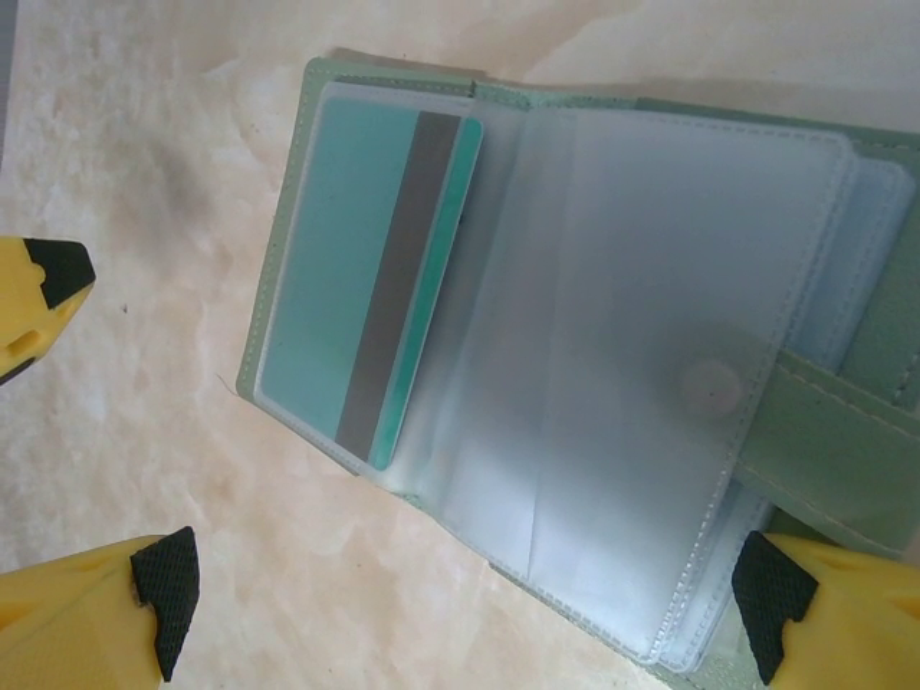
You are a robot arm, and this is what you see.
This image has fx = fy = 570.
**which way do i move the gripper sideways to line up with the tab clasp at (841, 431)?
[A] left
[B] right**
B

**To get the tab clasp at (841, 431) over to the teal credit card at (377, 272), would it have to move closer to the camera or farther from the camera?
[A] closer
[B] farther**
B

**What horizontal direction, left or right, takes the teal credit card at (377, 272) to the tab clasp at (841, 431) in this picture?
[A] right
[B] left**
A

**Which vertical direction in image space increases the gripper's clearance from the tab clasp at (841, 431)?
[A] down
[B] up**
A

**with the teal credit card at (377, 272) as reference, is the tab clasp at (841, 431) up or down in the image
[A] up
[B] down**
B

